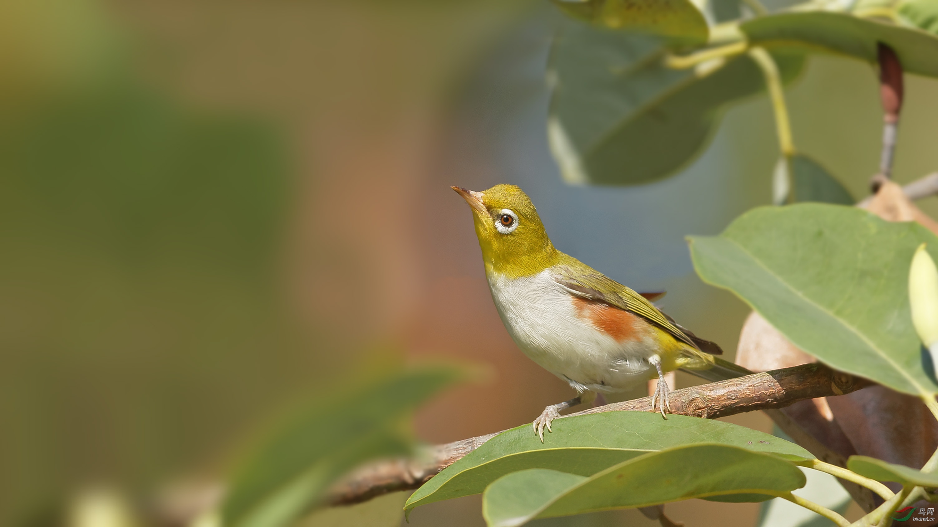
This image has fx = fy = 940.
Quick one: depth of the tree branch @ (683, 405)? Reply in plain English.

In this image, the depth of the tree branch @ (683, 405) is roughly 23.9 centimetres.

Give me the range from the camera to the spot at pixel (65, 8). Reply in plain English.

From the lens, the spot at pixel (65, 8) is about 11.7 centimetres away.

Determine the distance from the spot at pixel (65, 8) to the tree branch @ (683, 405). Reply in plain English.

Taking depth into account, the spot at pixel (65, 8) and the tree branch @ (683, 405) are 17.5 centimetres apart.

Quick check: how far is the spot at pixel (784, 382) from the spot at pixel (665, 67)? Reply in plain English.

The real-world distance between the spot at pixel (784, 382) and the spot at pixel (665, 67) is approximately 15.4 centimetres.

